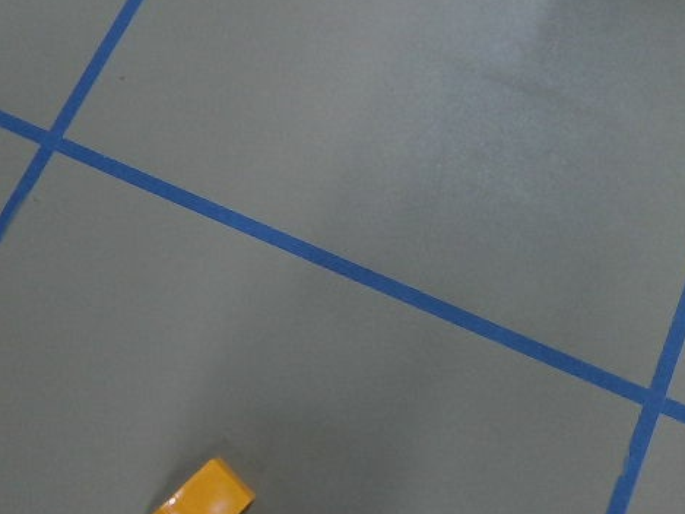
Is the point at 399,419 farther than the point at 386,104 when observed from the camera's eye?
No

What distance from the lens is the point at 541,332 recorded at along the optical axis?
39.9 centimetres

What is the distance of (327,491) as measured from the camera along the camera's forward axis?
38.3 centimetres

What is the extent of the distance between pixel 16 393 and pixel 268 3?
0.292m

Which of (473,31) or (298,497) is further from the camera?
(473,31)

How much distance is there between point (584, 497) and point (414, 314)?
0.139 m

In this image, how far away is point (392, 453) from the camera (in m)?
0.386

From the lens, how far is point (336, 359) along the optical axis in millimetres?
399

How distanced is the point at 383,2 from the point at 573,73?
0.134 m

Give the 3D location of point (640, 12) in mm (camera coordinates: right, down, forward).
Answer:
(198, -162, 443)

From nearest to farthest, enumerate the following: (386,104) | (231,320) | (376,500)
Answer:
(376,500) < (231,320) < (386,104)

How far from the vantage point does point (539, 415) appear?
389 mm

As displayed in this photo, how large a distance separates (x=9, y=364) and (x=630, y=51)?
434mm

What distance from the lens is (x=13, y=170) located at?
0.430 meters

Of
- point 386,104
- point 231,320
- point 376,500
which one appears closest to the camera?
point 376,500

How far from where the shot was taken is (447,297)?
0.405 metres

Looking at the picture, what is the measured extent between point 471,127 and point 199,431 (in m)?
0.248

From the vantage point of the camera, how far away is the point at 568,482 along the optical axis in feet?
1.247

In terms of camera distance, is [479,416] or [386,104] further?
[386,104]

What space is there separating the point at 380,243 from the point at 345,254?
0.074ft

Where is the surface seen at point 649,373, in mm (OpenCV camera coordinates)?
(179, 68, 392)

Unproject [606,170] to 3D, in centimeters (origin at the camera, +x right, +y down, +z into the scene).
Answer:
(16.5, -5.4, 42.0)

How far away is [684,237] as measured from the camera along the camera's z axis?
0.409 m
